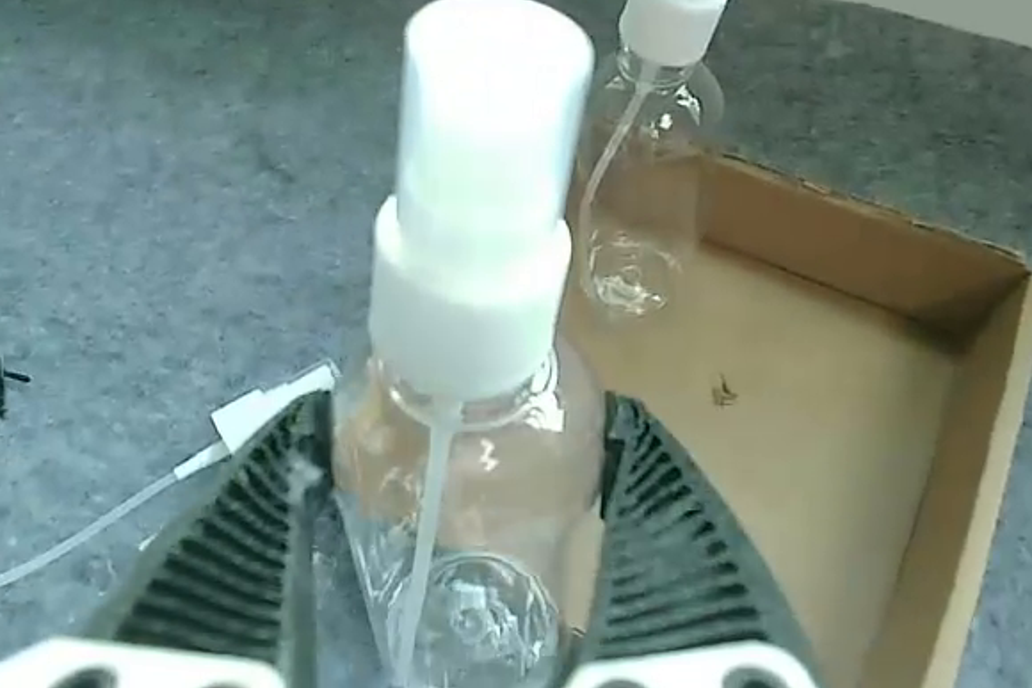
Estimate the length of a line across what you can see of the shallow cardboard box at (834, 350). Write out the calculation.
Real size ≈ 13.6 cm
Endpoints: (715, 188), (986, 556)
Size in the image = √((986 − 715)² + (556 − 188)²) = 457 px
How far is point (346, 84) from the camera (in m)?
0.36
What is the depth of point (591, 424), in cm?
11.4
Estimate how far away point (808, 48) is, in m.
0.35
